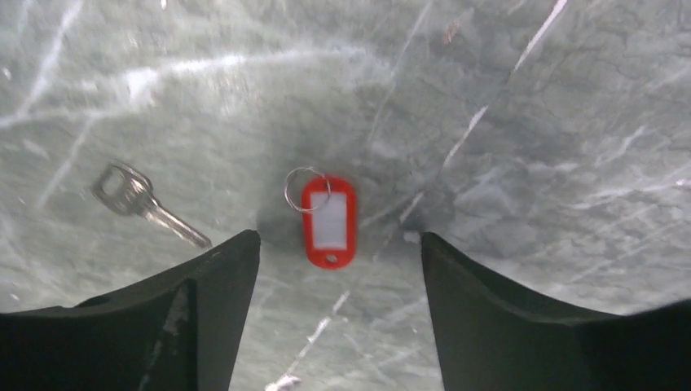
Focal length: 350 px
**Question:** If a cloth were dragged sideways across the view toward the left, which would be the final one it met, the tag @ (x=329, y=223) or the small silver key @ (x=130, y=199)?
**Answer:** the small silver key

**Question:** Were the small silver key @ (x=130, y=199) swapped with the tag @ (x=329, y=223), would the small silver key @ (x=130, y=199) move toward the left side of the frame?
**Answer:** no

